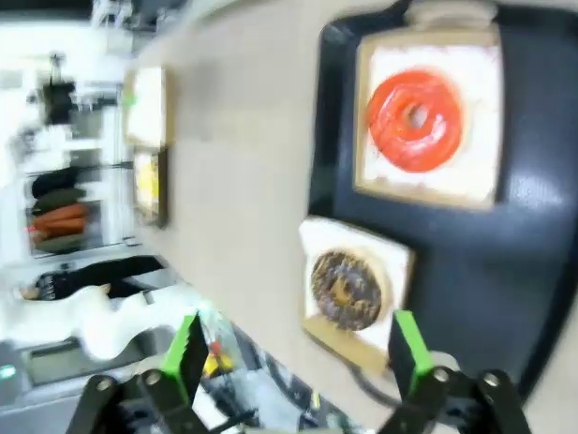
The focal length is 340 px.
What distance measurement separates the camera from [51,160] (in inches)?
129.77

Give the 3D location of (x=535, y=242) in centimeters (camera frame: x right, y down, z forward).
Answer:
(19.7, 1.9, 22.2)

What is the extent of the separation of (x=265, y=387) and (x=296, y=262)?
545 millimetres

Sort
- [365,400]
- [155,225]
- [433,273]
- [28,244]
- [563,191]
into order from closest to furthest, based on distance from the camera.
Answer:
[563,191] → [433,273] → [365,400] → [155,225] → [28,244]

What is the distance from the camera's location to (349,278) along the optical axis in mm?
338

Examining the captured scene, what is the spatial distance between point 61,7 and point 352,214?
4.66m

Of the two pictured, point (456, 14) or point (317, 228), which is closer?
point (456, 14)

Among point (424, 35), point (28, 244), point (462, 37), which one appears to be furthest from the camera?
point (28, 244)

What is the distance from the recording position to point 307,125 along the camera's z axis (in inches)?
15.97

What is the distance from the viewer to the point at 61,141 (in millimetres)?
3335

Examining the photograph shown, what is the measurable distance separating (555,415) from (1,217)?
4606mm

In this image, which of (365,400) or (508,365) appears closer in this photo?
(508,365)

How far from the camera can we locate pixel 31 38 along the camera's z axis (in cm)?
280.4

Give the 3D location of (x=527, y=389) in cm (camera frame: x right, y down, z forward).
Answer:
(20.4, 14.5, 21.2)

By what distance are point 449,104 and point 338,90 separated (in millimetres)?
143

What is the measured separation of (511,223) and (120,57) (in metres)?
4.55

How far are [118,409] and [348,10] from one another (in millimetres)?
401

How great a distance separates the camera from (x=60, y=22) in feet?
9.80

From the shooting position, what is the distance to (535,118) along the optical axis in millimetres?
210

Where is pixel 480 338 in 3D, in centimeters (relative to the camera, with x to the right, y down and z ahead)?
(17.5, 11.0, 26.3)

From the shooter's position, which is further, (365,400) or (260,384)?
(260,384)

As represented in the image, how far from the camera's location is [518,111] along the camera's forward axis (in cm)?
22.0

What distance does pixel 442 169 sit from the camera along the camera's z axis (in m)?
0.26
